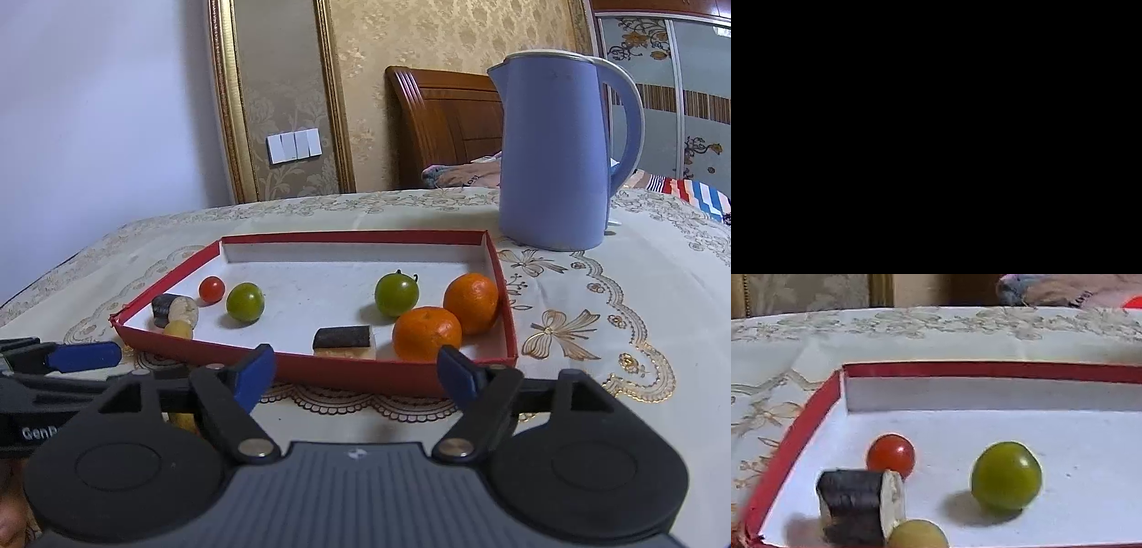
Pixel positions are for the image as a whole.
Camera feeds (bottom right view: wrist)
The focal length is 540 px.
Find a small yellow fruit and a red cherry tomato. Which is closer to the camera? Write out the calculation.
Small yellow fruit: pixel (917, 534), depth ≈ 21.1 cm
Red cherry tomato: pixel (890, 454), depth ≈ 27.5 cm
Comparison: 21.1 < 27.5
Closer: small yellow fruit
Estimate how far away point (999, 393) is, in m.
0.36
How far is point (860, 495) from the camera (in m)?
0.22
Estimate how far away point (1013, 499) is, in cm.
25.6
